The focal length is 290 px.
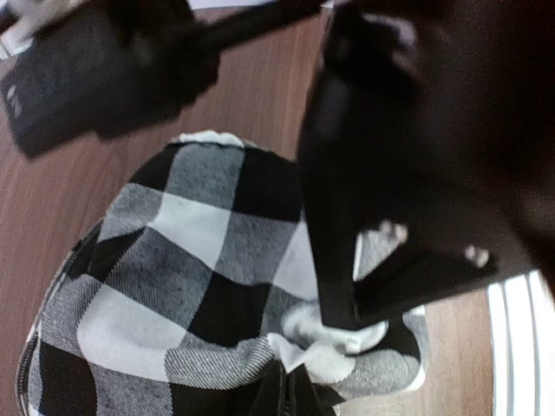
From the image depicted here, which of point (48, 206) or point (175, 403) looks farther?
point (48, 206)

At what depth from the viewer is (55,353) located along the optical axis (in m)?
0.09

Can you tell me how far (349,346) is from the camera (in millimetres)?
101

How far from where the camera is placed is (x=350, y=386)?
0.10 meters

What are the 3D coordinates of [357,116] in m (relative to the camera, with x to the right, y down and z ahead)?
(0.010, -0.013, 0.036)

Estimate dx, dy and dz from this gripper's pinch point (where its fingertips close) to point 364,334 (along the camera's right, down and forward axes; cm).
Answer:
(3.0, -0.8, 1.1)

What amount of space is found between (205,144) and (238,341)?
10.3cm

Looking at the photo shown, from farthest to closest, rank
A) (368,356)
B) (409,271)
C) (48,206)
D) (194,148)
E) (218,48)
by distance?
1. (48,206)
2. (194,148)
3. (368,356)
4. (409,271)
5. (218,48)

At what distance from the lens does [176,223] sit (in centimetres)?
13.0

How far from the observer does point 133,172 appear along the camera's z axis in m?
0.20

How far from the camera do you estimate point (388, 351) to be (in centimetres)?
10.4

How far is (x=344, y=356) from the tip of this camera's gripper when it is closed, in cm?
2.2

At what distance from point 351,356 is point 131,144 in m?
0.22

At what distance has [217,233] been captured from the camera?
13.2cm

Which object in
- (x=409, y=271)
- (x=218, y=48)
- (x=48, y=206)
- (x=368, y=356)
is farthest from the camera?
(x=48, y=206)

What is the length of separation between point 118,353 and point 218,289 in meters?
0.05

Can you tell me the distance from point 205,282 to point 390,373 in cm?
8.4

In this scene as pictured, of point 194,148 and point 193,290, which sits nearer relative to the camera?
point 193,290

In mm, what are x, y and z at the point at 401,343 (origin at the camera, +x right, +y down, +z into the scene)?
(48, 52, 107)

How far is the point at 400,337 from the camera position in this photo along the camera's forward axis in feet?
0.36

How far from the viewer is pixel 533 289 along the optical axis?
16.5 centimetres

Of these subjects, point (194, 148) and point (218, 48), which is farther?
point (194, 148)

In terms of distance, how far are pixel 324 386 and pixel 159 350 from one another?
61 mm

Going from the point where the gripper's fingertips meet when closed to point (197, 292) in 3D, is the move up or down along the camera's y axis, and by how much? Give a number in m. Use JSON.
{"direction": "up", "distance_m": 0.023}

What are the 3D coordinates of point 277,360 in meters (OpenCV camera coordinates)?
(-0.003, 0.046, 0.086)

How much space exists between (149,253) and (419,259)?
10.5 centimetres

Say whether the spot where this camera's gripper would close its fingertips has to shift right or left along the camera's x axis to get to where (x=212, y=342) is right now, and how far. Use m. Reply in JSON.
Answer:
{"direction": "left", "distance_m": 0.027}
